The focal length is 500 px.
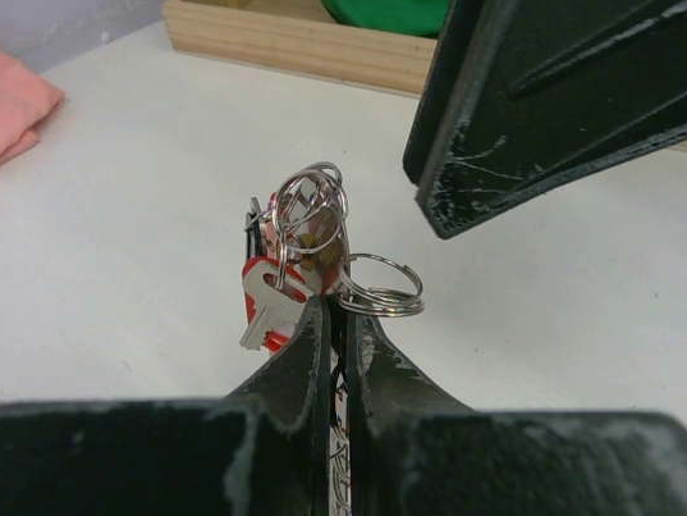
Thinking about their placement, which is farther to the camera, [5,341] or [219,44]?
[219,44]

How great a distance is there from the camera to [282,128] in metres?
0.444

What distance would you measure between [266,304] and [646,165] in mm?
375

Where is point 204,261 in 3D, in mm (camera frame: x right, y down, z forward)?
(-98, 3, 353)

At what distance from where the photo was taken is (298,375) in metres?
0.088

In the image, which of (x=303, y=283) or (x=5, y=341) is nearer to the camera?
(x=303, y=283)

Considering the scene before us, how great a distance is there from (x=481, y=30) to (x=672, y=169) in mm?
376

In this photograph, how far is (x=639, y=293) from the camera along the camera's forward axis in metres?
0.321

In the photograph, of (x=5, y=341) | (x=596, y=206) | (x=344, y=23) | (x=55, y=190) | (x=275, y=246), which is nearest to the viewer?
(x=275, y=246)

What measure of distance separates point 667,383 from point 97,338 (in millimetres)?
343

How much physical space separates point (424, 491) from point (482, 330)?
0.959 ft

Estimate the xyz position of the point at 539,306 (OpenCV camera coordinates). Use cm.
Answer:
(12.5, 3.1, 31.9)

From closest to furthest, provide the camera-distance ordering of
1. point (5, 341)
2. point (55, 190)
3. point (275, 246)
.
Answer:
point (275, 246), point (5, 341), point (55, 190)

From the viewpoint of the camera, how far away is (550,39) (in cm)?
9.5

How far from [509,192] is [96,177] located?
389 millimetres

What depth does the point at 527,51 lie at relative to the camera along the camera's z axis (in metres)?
0.096

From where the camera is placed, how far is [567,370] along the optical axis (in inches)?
11.45

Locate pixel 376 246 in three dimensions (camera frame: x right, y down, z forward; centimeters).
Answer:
(2.4, -0.8, 35.5)

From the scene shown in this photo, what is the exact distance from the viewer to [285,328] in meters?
0.152

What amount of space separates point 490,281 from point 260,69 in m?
0.327

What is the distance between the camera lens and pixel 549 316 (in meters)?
0.314

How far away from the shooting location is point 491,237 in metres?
0.356
